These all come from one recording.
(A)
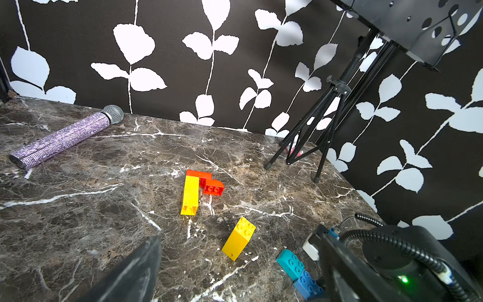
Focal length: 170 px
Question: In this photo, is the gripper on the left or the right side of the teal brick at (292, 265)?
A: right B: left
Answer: B

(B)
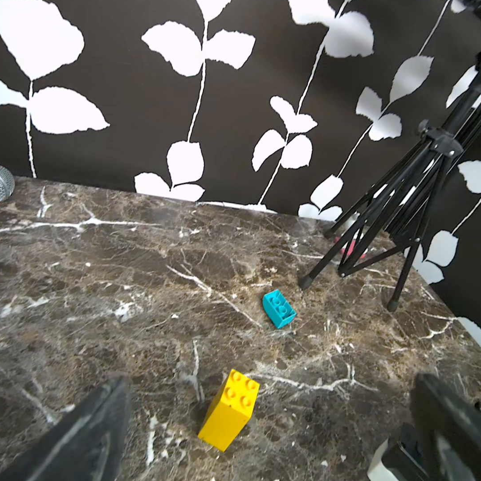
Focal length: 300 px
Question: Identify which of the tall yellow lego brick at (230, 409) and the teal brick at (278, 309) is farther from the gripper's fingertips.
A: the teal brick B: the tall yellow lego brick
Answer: A

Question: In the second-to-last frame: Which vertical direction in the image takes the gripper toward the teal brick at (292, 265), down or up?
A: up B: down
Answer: B

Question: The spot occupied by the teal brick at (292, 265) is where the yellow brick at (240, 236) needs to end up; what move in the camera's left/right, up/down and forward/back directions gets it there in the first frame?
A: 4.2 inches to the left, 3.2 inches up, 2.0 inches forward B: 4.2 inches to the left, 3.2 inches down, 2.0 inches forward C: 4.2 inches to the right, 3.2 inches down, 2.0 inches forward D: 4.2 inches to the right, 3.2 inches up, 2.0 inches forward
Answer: C

